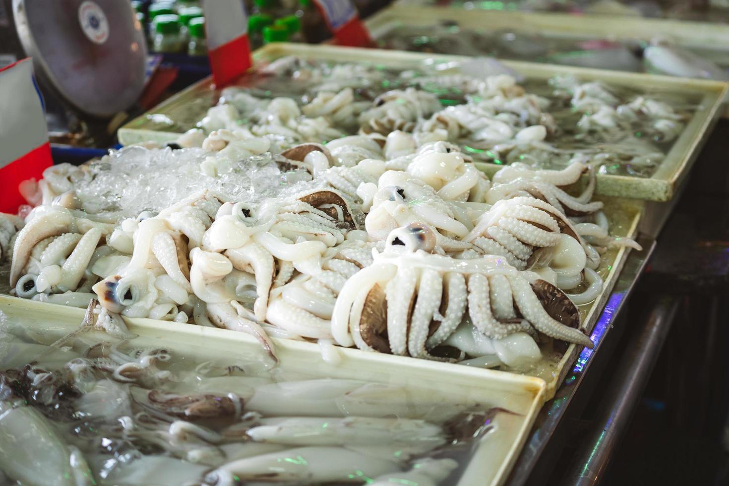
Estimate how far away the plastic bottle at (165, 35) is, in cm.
471.1
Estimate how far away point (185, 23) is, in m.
4.730
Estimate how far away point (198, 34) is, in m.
4.633
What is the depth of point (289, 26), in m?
4.816
